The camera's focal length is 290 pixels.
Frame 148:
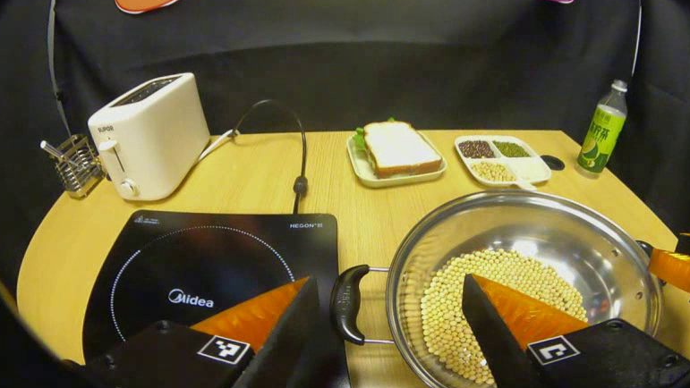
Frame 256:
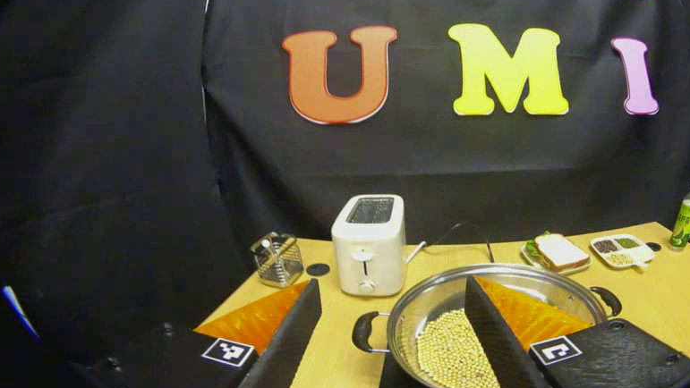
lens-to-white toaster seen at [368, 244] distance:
45.8 centimetres
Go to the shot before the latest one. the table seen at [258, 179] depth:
43.9 centimetres
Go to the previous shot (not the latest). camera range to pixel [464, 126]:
65.3 centimetres
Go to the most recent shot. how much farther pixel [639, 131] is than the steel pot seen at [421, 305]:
18.0 centimetres
